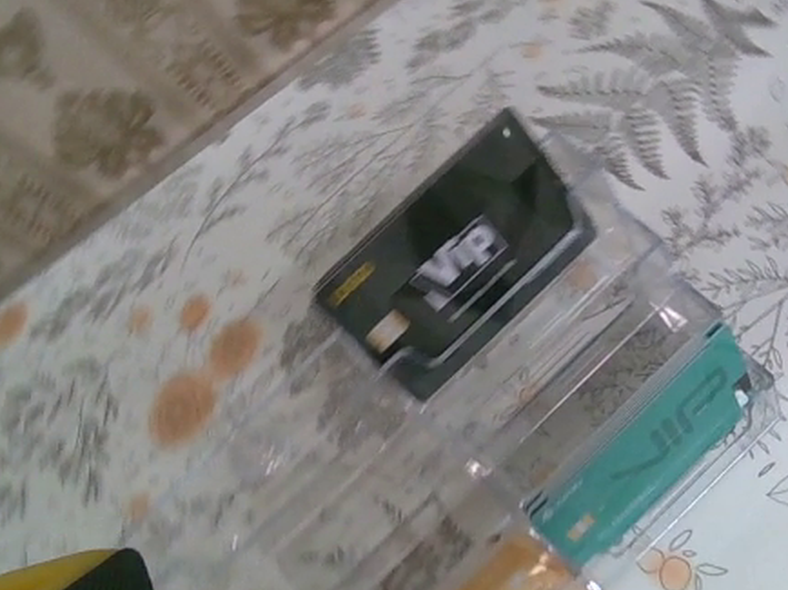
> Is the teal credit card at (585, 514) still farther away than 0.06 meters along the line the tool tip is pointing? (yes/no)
Yes.
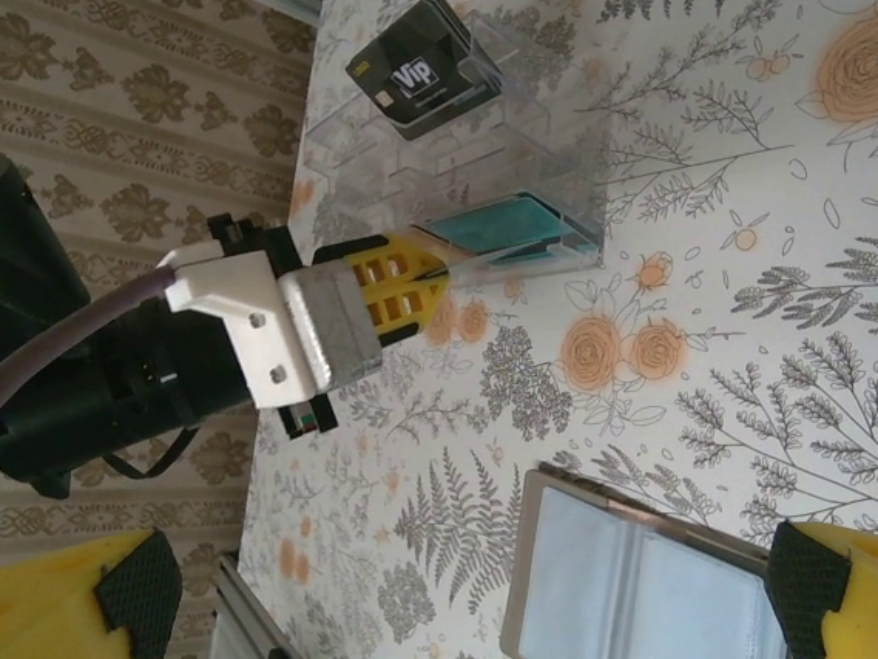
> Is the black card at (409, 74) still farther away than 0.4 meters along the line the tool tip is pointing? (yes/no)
No.
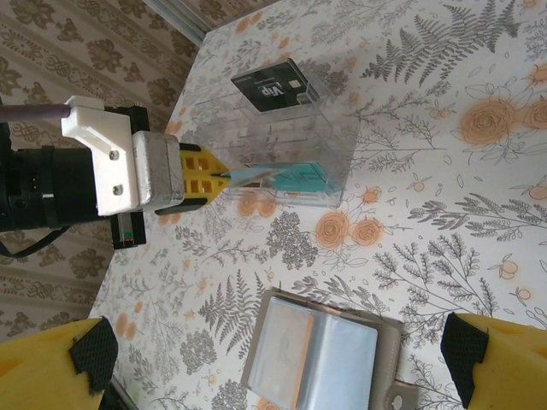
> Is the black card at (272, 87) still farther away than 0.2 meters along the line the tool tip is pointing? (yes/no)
Yes.
